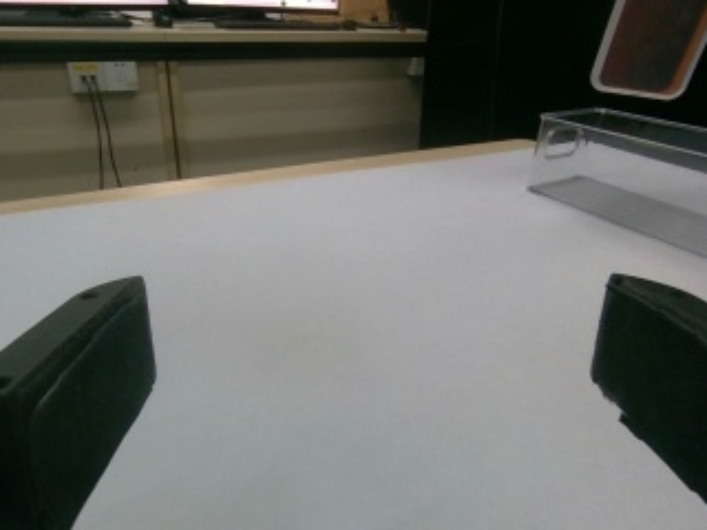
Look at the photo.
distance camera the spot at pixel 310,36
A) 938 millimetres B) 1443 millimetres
B
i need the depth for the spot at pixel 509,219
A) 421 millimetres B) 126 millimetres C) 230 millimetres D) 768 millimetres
A
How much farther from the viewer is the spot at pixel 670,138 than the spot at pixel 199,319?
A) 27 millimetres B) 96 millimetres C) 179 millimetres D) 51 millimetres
C
